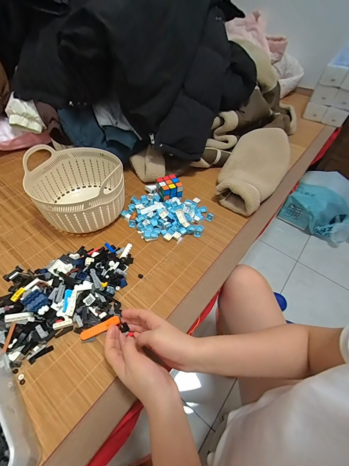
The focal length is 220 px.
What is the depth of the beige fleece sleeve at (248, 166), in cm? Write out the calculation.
Edge pixels: (280, 128), (229, 209)
True span ≈ 30.7 cm
Apparent span = √((280 - 229)² + (209 - 128)²) = 96 px
Depth = focal length × true span / apparent span = 220 × 30.7 / 96 = 70.4 cm
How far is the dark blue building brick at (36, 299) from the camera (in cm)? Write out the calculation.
Edge pixels: (24, 310), (46, 295)
True span ≈ 4.7 cm
Apparent span = √((46 - 24)² + (310 - 295)²) = 27 px
Depth = focal length × true span / apparent span = 220 × 4.7 / 27 = 38.3 cm
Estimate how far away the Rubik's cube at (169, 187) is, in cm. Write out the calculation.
Edge pixels: (156, 187), (183, 187)
True span ≈ 7.6 cm
Apparent span = 183 - 156 = 27 px
Depth = focal length × true span / apparent span = 220 × 7.6 / 27 = 61.9 cm
